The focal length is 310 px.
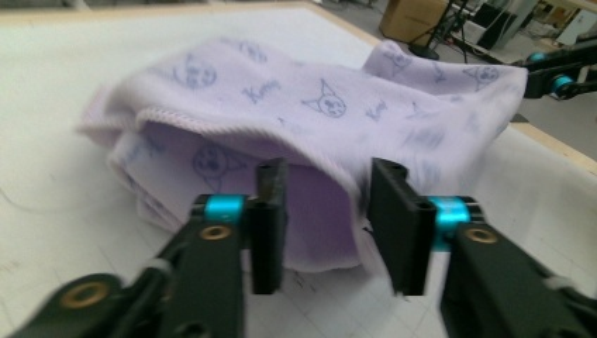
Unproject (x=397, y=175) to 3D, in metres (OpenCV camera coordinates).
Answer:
(0.029, 0.002, 0.090)

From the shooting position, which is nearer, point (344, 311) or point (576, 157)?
point (344, 311)

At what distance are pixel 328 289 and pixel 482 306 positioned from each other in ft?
0.423

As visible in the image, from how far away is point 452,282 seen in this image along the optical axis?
6.8 centimetres

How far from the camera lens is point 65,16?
0.331 metres

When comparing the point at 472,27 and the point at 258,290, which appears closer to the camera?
the point at 258,290

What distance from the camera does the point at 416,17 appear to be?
247.5 cm

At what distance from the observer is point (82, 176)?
0.185m

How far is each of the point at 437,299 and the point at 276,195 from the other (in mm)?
161

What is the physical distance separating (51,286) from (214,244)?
0.428 feet

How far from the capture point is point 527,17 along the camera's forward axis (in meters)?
2.917

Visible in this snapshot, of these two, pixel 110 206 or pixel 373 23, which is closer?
pixel 110 206

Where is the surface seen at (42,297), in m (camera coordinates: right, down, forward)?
(-0.115, 0.058, 0.136)

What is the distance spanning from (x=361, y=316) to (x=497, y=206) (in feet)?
0.595

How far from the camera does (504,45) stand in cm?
296.7

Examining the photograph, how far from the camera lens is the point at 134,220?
17.3 cm

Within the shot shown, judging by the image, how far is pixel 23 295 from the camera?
0.135 meters
